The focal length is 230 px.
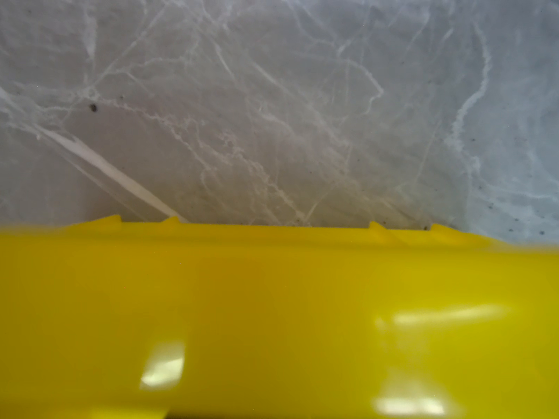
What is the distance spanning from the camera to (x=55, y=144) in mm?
92

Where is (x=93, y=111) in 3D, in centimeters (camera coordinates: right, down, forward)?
(-7.4, -3.6, 9.0)

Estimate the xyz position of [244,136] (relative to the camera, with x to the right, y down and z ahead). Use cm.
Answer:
(-1.4, -2.7, 9.1)

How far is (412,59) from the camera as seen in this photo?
0.288ft

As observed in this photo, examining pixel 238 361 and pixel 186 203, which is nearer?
pixel 238 361

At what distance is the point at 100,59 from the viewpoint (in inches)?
3.42

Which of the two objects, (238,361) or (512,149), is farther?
(512,149)

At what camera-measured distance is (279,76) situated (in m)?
0.088

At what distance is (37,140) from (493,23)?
0.179 m

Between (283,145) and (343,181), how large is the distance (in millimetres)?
27

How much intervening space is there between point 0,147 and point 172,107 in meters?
0.074

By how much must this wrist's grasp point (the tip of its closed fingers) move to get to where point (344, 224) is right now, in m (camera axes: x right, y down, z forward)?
(0.030, -0.044, 0.002)

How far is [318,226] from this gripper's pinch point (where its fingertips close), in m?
0.047

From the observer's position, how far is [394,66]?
88mm

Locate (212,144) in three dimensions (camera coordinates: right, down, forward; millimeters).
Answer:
(-26, -24, 92)

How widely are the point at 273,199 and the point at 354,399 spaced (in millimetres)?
63

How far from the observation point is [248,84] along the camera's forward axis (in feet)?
0.291

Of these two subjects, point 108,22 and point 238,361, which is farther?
point 108,22

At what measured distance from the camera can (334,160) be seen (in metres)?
0.093

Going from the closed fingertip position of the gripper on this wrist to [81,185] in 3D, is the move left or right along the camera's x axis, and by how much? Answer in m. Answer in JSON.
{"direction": "left", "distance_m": 0.078}

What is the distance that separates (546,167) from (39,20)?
0.201m

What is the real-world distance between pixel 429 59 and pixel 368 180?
4.6 centimetres

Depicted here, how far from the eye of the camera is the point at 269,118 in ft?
0.296

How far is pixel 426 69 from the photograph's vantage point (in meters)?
0.088
